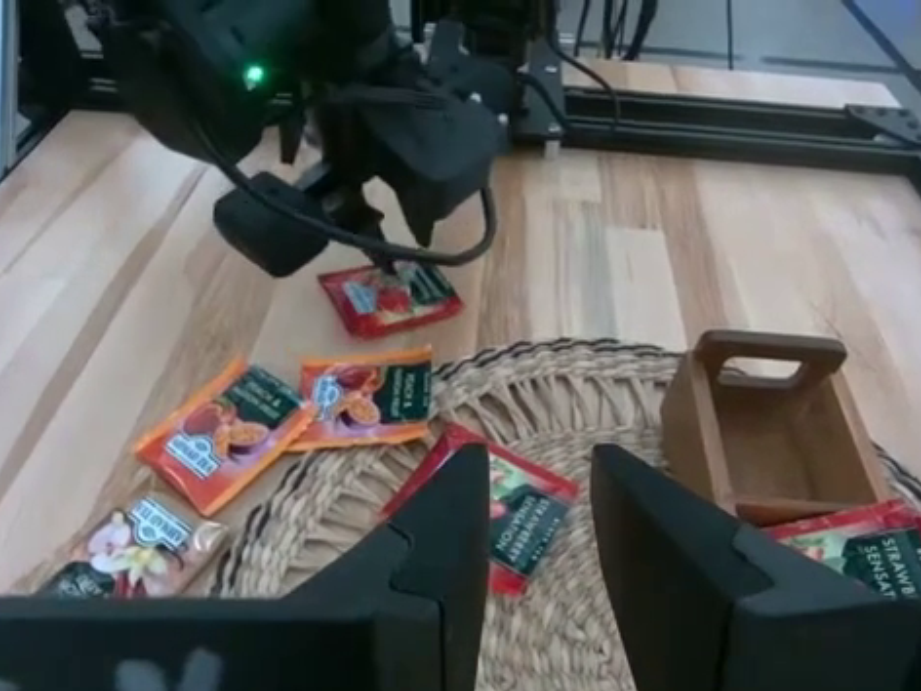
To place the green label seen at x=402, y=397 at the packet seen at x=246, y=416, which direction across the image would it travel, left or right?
left

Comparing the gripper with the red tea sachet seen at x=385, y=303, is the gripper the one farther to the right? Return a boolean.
True

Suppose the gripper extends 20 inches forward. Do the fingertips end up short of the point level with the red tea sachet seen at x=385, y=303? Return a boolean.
False

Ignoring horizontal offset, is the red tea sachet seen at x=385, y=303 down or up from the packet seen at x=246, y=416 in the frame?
up

